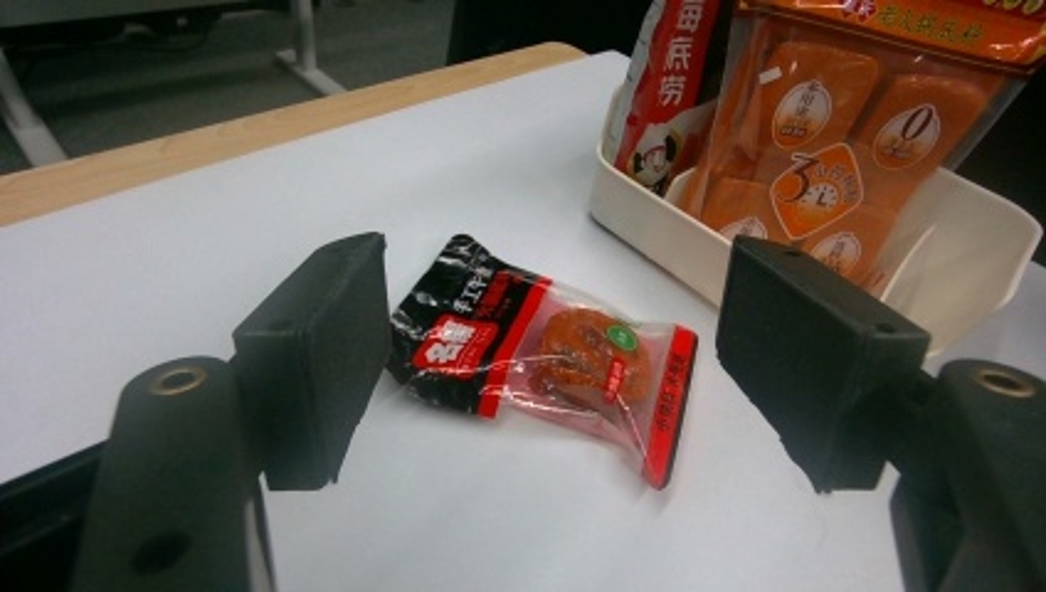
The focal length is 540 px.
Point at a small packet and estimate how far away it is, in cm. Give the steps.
Position in the image: (506, 339)
Edge pixels: (402, 302), (684, 407)
Span in pixels = sqrt((684 - 402)**2 + (407 - 302)**2) = 301 px
Physical span ~ 15.3 cm
Depth = focal length * physical span / span in pixels = 540 * 15.3 / 301 = 27.4 cm
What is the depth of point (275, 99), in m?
1.64
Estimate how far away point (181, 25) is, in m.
1.76
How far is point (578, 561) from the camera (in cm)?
21.7
